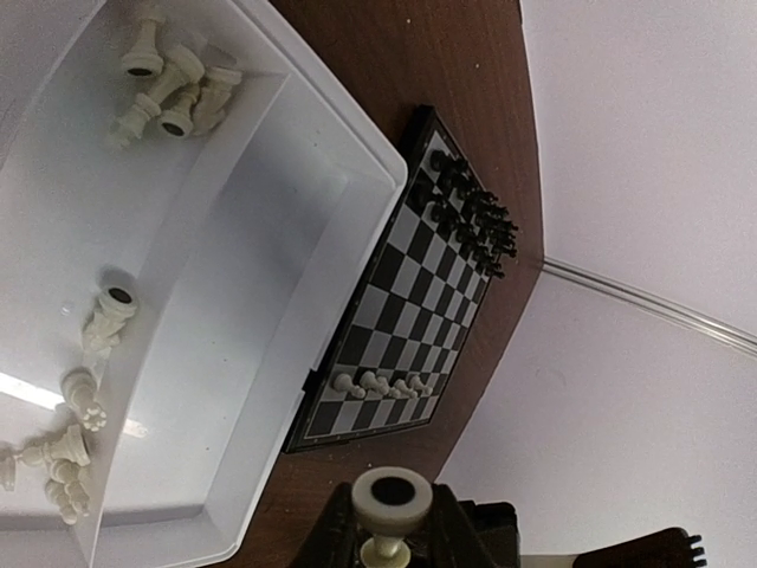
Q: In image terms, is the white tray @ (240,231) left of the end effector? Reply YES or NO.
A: YES
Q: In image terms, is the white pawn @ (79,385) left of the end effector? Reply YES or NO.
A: YES
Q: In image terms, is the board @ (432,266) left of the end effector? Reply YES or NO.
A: NO
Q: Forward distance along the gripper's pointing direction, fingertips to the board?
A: 10.9 inches
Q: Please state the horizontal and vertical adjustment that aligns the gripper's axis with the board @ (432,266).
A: right: 1.4 inches / down: 1.5 inches
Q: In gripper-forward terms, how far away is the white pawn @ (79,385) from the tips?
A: 1.7 inches
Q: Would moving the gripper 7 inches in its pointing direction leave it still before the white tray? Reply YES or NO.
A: NO
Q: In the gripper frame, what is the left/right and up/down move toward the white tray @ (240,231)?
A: left: 3.1 inches / up: 1.4 inches
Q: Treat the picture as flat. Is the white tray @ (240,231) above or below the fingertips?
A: above
